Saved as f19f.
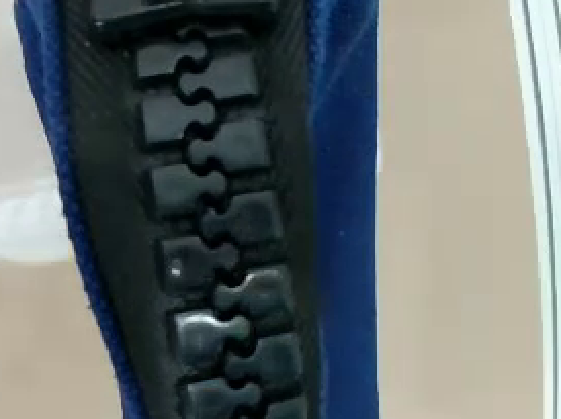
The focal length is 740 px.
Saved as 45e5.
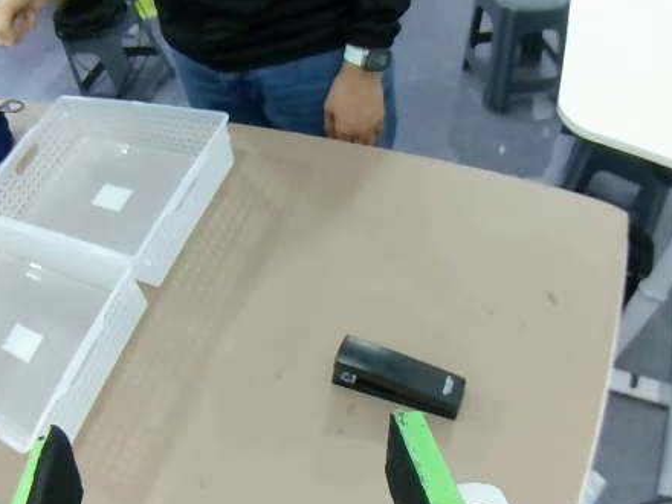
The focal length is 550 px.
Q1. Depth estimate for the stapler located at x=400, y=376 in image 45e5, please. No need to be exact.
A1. 0.45 meters.

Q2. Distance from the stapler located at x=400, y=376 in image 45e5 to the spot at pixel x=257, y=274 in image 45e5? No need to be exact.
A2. 0.20 meters.

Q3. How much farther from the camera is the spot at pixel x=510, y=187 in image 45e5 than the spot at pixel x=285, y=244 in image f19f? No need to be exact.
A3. 0.52 meters.

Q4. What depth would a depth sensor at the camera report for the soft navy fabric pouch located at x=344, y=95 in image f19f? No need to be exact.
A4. 0.12 meters.

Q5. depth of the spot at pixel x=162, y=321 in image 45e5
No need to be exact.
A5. 0.56 meters.

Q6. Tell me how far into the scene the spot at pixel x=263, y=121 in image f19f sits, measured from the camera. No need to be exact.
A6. 0.08 meters.

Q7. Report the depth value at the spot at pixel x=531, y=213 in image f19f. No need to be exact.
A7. 0.40 meters.

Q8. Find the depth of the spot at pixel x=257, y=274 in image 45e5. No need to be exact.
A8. 0.58 meters.

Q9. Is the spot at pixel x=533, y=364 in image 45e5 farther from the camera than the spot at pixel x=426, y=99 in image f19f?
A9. Yes.

